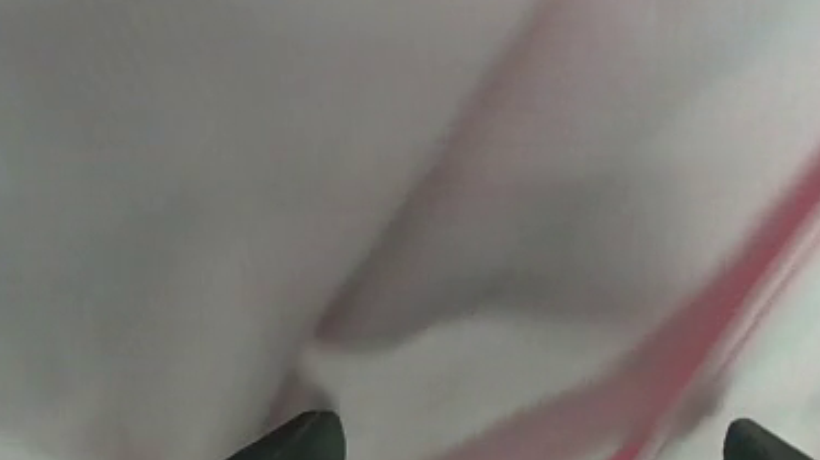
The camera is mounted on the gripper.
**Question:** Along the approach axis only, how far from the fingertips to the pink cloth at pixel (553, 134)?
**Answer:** 0.017 m

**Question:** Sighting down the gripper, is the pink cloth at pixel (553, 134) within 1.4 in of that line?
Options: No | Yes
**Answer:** No

